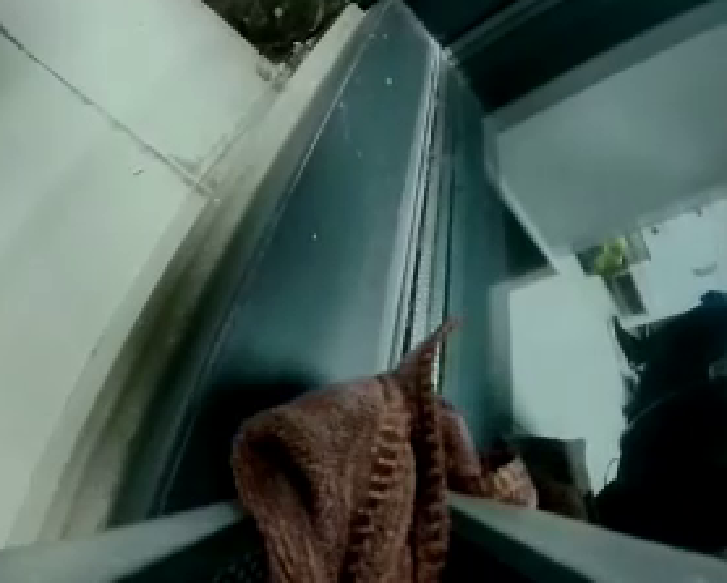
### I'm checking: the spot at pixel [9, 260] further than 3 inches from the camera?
Yep.

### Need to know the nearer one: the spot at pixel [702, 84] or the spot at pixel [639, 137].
spot at pixel [702, 84]

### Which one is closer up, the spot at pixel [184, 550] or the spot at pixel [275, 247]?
spot at pixel [184, 550]

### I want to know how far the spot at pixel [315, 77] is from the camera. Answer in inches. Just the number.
9.2

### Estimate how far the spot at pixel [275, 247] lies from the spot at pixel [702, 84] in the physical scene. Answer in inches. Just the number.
19.3

